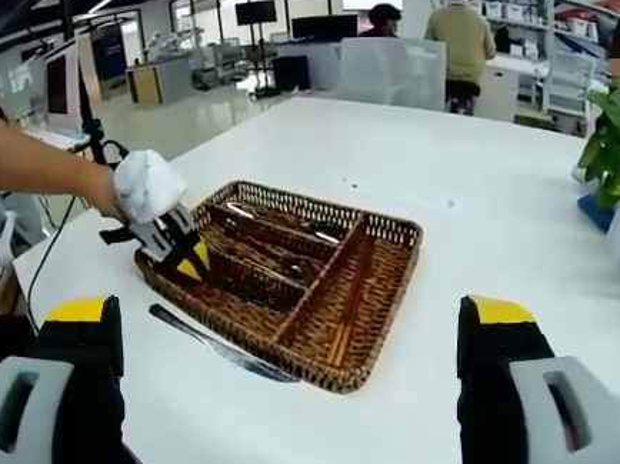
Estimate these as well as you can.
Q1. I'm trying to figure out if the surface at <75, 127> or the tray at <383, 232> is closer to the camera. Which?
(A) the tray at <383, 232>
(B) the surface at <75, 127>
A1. A

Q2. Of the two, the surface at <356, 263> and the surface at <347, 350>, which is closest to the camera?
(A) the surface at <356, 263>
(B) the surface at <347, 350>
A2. B

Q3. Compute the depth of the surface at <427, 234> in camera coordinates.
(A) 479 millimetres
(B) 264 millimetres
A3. A

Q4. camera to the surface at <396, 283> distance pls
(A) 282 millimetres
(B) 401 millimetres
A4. B

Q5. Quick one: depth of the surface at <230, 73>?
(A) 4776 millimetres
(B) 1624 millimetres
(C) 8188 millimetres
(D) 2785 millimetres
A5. A

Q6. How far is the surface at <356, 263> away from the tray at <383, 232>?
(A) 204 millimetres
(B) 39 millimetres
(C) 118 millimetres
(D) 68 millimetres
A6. D

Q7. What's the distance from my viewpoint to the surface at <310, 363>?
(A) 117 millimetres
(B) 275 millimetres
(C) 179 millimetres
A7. B

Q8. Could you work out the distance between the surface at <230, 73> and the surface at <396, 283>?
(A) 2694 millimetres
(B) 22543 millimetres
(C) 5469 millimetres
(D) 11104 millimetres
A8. C

